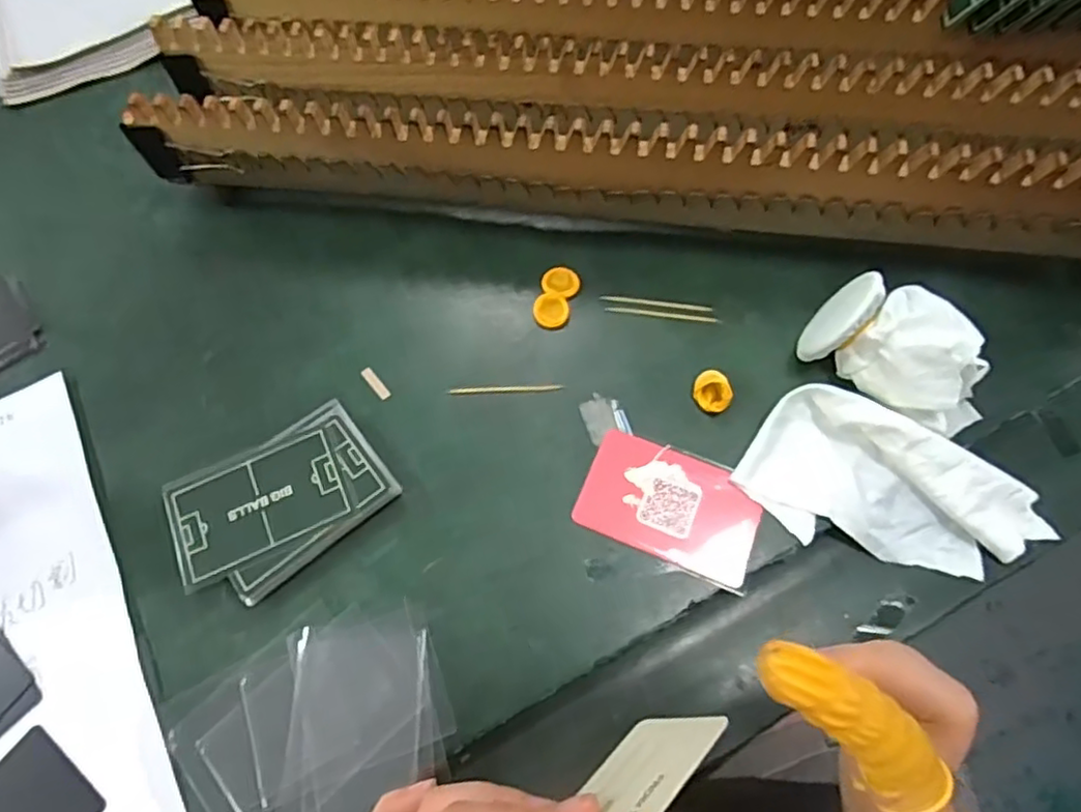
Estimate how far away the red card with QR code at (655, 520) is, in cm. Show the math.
Edges: (589, 470), (754, 541)
Actual size ≈ 9.0 cm
Size in the image = √((754 − 589)² + (541 − 470)²) = 180 px
Focal length ≈ 660 px
Distance = focal length × actual size / size in the image = 660 × 9.0 / 180 = 33.0 cm
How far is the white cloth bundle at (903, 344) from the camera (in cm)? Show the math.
Edges: (806, 325), (981, 418)
Actual size ≈ 10.1 cm
Size in the image = √((981 − 806)² + (418 − 325)²) = 198 px
Distance = focal length × actual size / size in the image = 660 × 10.1 / 198 = 33.7 cm
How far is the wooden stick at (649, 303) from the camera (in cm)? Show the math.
Edges: (600, 297), (713, 309)
Actual size ≈ 6.4 cm
Size in the image = √((713 − 600)² + (309 − 297)²) = 114 px
Distance = focal length × actual size / size in the image = 660 × 6.4 / 114 = 37.1 cm
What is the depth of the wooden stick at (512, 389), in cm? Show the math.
Edges: (448, 391), (563, 388)
Actual size ≈ 6.2 cm
Size in the image = √((563 − 448)² + (391 − 388)²) = 115 px
Distance = focal length × actual size / size in the image = 660 × 6.2 / 115 = 35.6 cm
